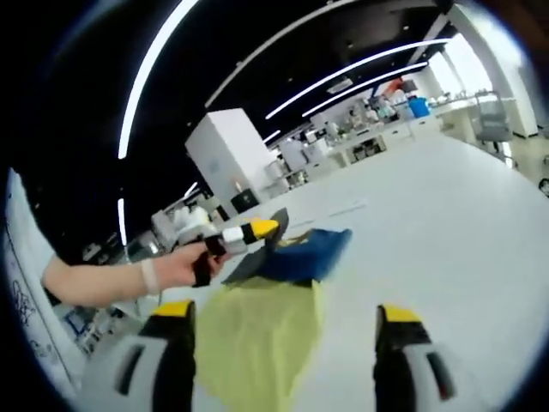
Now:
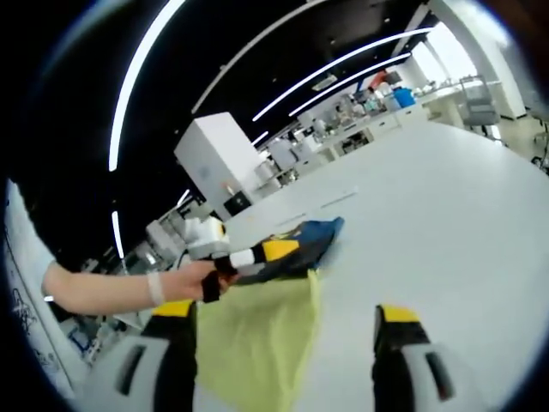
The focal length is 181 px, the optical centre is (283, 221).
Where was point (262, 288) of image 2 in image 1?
[265, 293]
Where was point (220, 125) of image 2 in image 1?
[233, 121]
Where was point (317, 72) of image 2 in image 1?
[333, 75]
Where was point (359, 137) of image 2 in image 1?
[371, 143]
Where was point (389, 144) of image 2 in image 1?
[401, 156]
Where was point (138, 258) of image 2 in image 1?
[141, 247]
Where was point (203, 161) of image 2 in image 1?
[213, 156]
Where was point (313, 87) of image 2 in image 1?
[328, 90]
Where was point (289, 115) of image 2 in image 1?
[302, 116]
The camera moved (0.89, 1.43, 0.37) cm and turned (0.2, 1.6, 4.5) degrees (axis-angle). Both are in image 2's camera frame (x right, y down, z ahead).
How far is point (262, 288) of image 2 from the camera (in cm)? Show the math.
Same point in image 1: (265, 293)
Lens distortion: small
With the camera's turn undone = (265, 293) rotated by (-0.2, -1.6, -4.5) degrees = (266, 295)
Shift in y = 295 - 288 = 7 px, too small to triangulate
Depth ≈ 34.3 cm
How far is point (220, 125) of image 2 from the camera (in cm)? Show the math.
Same point in image 1: (233, 121)
Lens distortion: too large to triangulate
Depth ≈ 301.3 cm
